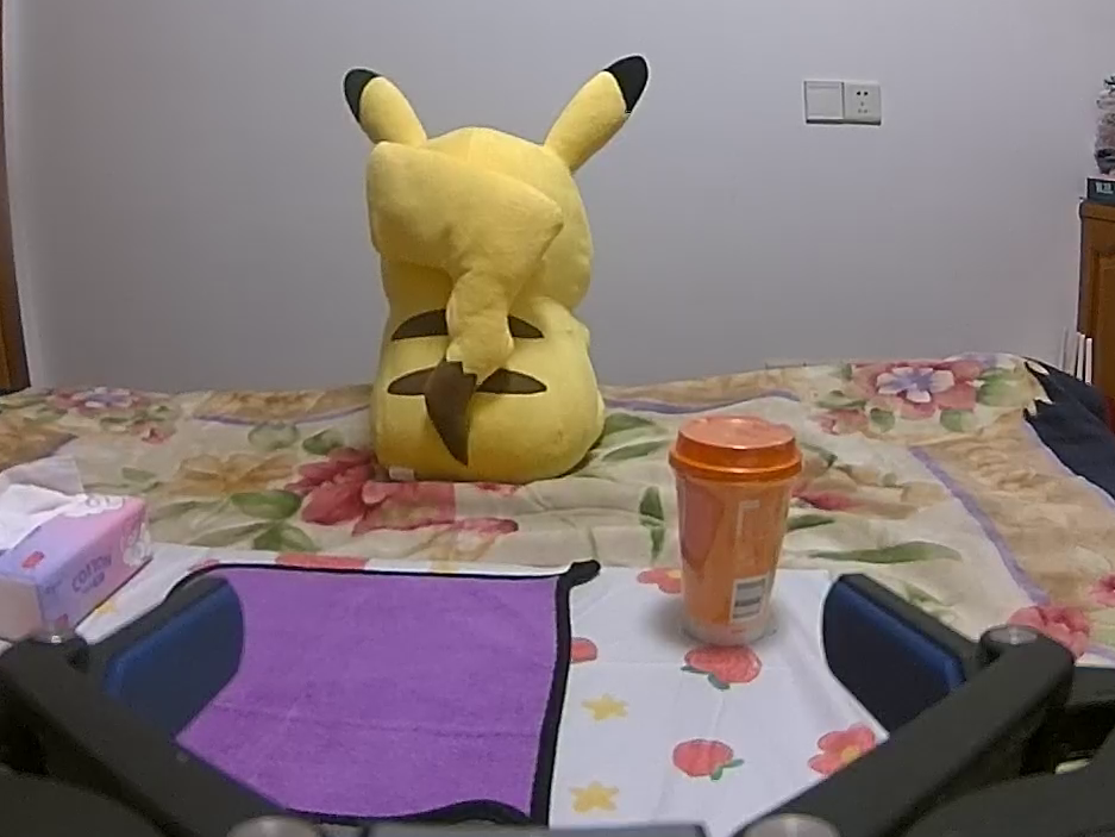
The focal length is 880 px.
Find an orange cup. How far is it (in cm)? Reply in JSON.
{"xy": [734, 468], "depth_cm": 50.0}
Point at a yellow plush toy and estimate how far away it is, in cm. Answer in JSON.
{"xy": [476, 216], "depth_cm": 80.6}
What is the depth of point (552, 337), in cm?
90.0
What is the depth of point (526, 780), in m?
0.404
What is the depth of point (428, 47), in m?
1.758
